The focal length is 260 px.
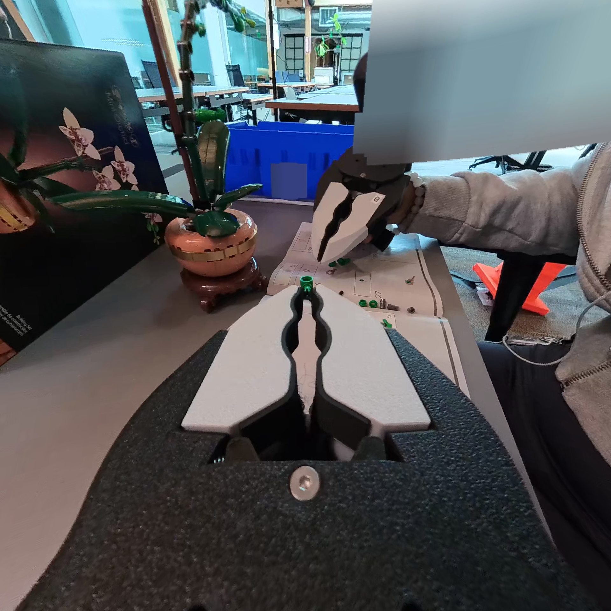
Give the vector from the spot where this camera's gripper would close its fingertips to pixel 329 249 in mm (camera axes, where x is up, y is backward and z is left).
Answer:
(46, -107, -23)

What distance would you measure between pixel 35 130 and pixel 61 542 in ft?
0.90

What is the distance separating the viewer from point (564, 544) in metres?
0.21

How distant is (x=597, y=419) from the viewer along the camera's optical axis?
8.86 inches

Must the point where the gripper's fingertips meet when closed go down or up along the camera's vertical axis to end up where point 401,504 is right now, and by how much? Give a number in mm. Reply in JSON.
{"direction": "down", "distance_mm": 45}

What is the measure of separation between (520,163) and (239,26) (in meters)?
4.13

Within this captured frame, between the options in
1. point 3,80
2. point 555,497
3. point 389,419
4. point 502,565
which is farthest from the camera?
point 555,497

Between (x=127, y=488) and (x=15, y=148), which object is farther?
(x=15, y=148)

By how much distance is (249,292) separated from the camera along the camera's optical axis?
27.3 cm

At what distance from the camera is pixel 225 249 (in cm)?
21.4

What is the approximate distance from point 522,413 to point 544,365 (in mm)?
66

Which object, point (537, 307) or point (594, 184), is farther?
point (537, 307)

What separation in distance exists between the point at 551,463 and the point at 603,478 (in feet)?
0.12

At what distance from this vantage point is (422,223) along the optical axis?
33.0cm

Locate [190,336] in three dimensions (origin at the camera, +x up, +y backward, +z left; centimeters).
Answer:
(-2.7, -22.5, 10.1)

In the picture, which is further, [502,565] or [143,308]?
[143,308]

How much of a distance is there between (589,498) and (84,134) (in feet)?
1.79

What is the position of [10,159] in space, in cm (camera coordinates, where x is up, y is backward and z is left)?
(10.7, -18.7, 21.5)

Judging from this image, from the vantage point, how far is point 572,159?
3260 millimetres

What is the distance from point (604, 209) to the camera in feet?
0.78

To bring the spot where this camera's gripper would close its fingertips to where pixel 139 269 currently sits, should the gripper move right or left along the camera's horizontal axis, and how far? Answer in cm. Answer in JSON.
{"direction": "left", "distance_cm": 19.7}

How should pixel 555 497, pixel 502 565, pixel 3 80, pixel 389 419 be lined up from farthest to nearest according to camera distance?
1. pixel 555 497
2. pixel 3 80
3. pixel 389 419
4. pixel 502 565

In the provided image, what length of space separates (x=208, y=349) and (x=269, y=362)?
0.074 ft

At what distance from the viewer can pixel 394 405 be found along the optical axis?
68 millimetres

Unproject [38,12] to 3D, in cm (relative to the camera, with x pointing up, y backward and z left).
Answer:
(385.9, -337.7, 351.5)

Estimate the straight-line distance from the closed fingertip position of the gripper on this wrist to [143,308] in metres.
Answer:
0.19

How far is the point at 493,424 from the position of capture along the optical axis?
168 millimetres
